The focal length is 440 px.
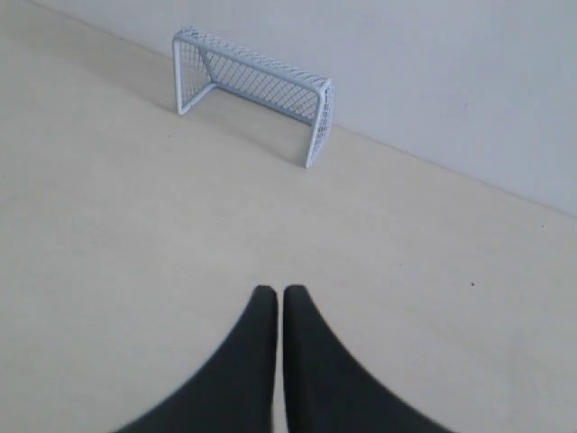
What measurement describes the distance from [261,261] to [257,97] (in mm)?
280

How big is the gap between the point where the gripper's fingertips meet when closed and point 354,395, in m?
0.05

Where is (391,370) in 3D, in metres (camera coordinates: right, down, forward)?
(0.099, 0.164, 0.426)

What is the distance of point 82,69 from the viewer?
2.196 ft

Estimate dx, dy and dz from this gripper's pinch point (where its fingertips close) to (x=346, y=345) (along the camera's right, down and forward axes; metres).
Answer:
(0.059, 0.113, 0.316)

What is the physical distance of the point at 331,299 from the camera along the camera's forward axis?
467 mm

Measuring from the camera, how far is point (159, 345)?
0.41 metres

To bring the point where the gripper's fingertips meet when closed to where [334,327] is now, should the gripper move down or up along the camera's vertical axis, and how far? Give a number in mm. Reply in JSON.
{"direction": "down", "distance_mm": 99}

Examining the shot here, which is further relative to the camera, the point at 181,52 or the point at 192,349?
the point at 181,52

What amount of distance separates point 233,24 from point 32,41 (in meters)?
0.33

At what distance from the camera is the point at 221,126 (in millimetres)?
625

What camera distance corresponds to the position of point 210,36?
1.769ft

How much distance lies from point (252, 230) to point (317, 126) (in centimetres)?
14.7

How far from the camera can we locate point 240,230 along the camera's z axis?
511mm

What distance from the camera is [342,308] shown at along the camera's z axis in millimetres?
462

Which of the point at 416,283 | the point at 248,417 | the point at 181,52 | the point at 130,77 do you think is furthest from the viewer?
the point at 130,77

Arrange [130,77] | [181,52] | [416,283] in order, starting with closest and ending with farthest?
1. [416,283]
2. [181,52]
3. [130,77]

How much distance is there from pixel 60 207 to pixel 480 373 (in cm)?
47.4

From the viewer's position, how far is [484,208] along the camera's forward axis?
0.58 m

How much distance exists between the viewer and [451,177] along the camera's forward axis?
613 mm

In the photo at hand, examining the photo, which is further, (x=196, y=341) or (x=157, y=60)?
(x=157, y=60)

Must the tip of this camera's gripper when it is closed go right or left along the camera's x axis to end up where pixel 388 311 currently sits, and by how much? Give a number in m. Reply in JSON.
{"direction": "right", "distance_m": 0.106}

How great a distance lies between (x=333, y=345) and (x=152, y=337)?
37.4cm

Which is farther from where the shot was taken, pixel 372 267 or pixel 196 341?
pixel 372 267

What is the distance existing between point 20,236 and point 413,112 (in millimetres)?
483

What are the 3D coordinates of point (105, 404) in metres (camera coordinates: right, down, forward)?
(-0.154, 0.174, 0.378)

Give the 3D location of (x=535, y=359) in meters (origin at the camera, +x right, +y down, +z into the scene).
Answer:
(0.249, 0.163, 0.452)
